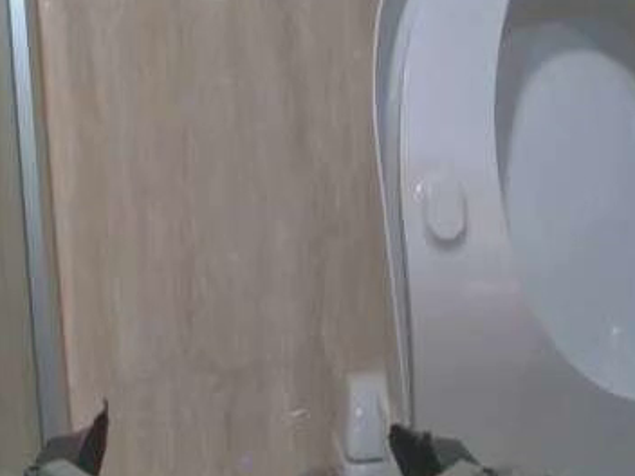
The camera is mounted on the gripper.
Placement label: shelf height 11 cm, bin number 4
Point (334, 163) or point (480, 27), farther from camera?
Point (334, 163).
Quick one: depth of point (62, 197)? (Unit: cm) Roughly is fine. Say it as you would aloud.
Seventy-seven centimetres.
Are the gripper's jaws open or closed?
They are open.
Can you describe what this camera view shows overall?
The right side shows a glossy white object with a curved rim, an oval opening and a small raised bump, which looks like a toilet seat. Beside it is a beige, wood-like surface with a grey metallic strip along the left edge. Two dark gripper tips show at the bottom of the view.
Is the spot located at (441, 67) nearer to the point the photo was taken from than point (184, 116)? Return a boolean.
True
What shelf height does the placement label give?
The label gives a shelf height of 11 cm.
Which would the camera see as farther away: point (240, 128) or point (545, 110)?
Point (240, 128).
